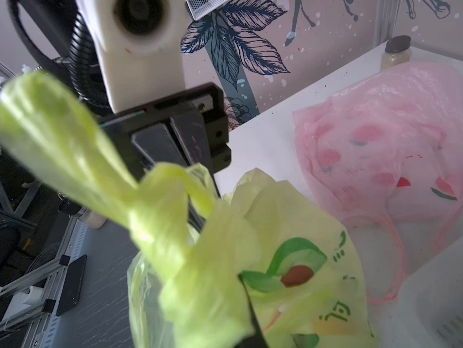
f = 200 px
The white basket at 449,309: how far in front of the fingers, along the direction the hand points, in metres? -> 0.09 metres
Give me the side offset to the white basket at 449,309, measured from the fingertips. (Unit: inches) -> right by 11 inches
